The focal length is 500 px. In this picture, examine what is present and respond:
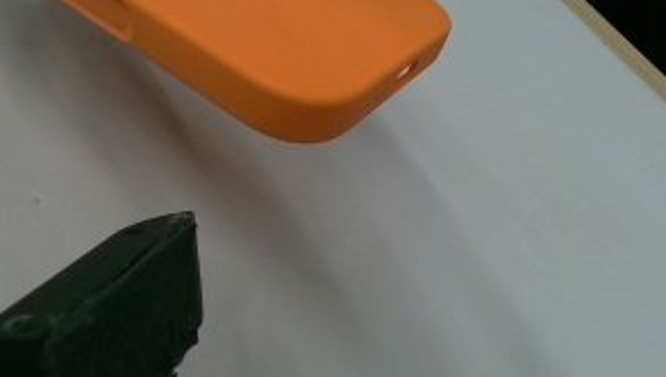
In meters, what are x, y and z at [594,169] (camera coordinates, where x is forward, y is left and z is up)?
(0.250, -0.140, 0.010)

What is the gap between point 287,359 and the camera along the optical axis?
14.9cm

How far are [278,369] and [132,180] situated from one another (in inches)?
3.06

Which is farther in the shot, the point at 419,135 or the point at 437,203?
the point at 419,135

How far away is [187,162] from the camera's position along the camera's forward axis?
18.0cm

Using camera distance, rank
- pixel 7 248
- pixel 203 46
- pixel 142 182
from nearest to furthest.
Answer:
1. pixel 203 46
2. pixel 7 248
3. pixel 142 182

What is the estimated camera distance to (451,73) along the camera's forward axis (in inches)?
10.27

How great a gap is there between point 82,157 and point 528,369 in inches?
6.58

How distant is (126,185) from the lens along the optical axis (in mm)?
169

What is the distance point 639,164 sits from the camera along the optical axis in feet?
0.877

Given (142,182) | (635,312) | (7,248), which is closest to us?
(7,248)

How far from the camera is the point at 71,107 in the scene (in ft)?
0.592

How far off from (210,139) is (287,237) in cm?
4.8

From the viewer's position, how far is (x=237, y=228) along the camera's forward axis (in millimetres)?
170

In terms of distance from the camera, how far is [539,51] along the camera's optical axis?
0.308 metres

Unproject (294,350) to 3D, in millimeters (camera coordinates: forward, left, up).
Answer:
(151, 11, -49)

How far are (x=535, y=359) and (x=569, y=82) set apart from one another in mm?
195

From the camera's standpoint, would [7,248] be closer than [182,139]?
Yes

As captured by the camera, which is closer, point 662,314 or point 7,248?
point 7,248

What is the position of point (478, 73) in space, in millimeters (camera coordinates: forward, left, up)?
(269, -82, 64)

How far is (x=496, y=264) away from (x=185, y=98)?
0.453ft

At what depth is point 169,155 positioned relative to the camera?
0.180m

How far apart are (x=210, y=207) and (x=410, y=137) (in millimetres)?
95
